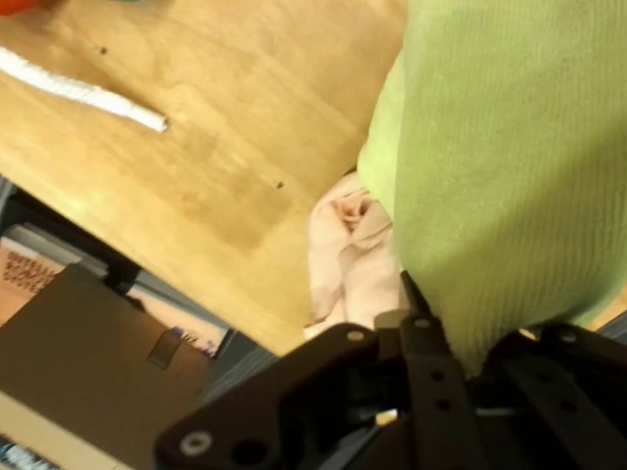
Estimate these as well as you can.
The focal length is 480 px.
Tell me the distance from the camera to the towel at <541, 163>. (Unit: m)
0.129
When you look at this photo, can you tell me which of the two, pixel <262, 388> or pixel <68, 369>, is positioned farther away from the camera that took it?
pixel <68, 369>
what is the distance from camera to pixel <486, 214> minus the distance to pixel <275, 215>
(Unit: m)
-0.274
